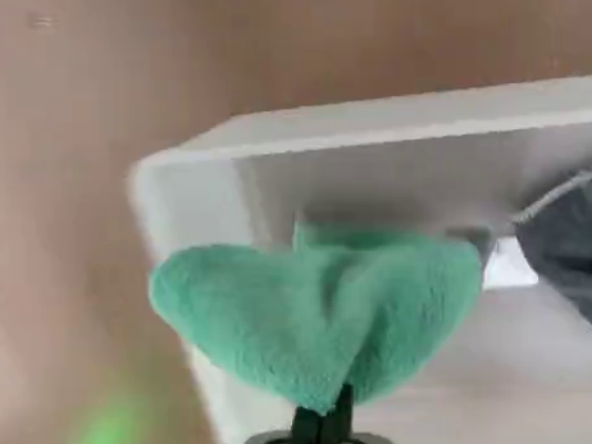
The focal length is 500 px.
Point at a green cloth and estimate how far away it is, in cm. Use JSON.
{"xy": [355, 306], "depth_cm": 16.8}
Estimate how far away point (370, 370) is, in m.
0.160
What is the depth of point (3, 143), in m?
0.295
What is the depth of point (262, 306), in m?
0.163
